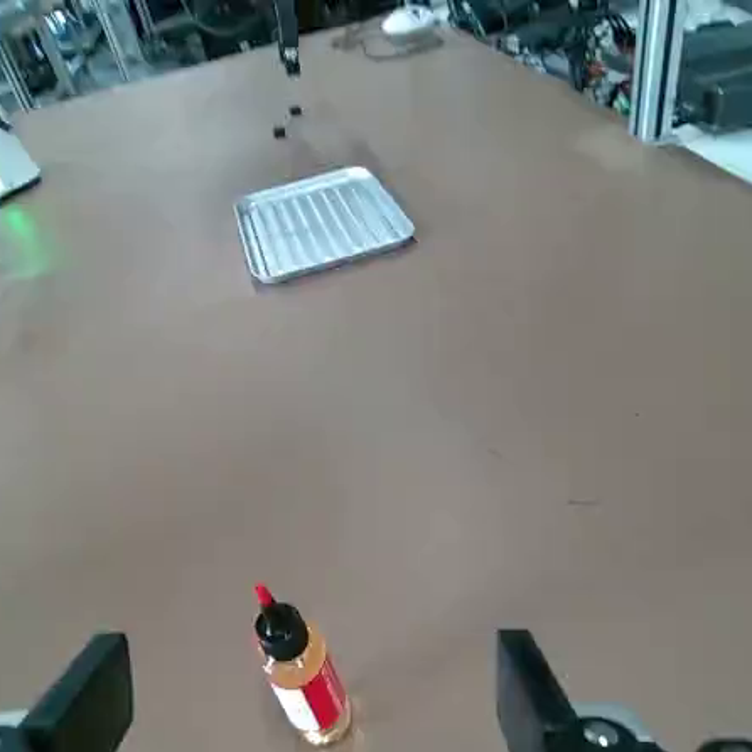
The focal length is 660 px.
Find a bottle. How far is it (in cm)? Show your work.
Pixel: (299, 666)
Edge pixels: (267, 676), (328, 651)
Apparent size = sqrt((328 - 267)^2 + (676 - 651)^2) = 66 px
True size: about 3.1 cm
Distance from the camera = focal length * true size / apparent size = 660 * 3.1 / 66 = 31.0 cm
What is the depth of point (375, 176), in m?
0.94
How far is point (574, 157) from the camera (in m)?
0.87
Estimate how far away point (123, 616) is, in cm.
44.5
